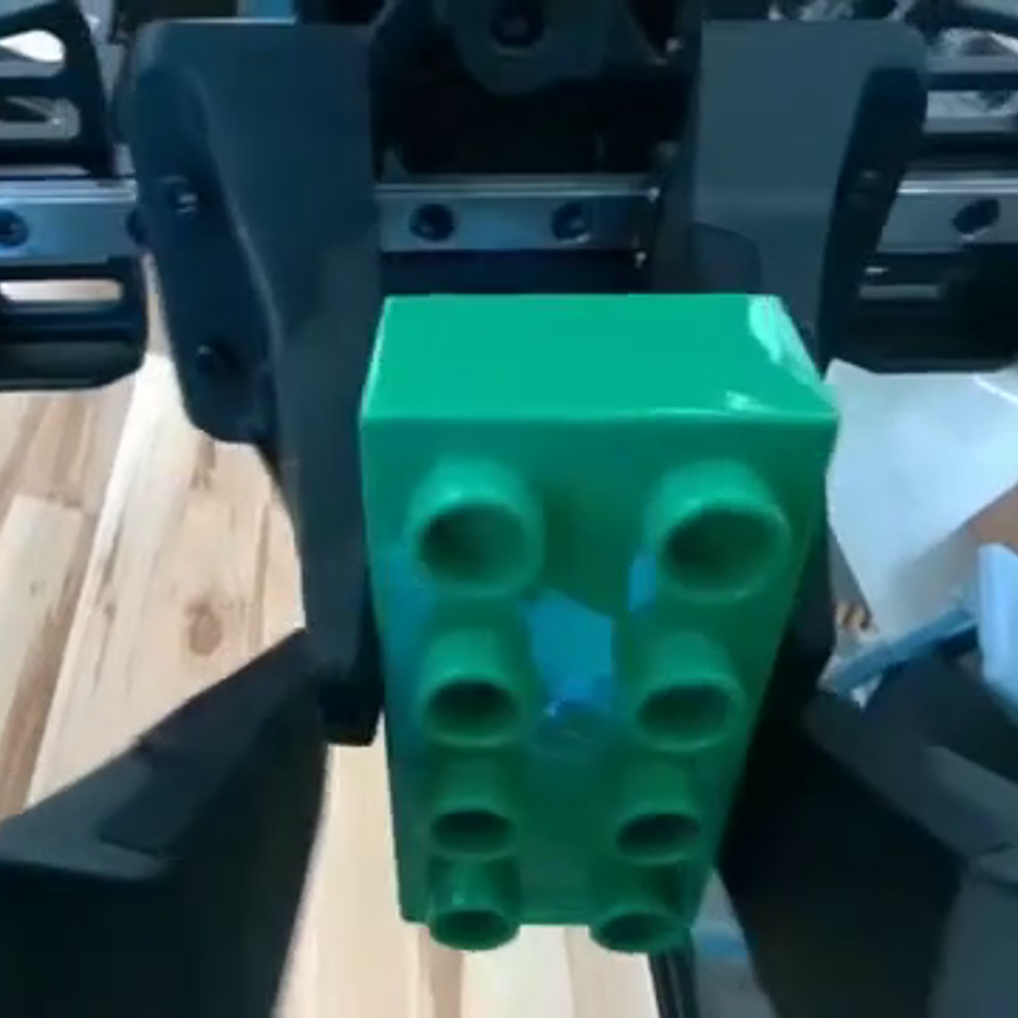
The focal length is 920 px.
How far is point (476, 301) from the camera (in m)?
0.075
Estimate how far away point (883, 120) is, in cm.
10.9
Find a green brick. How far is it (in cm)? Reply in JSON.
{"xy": [595, 428], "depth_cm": 6.3}
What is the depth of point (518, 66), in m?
0.122
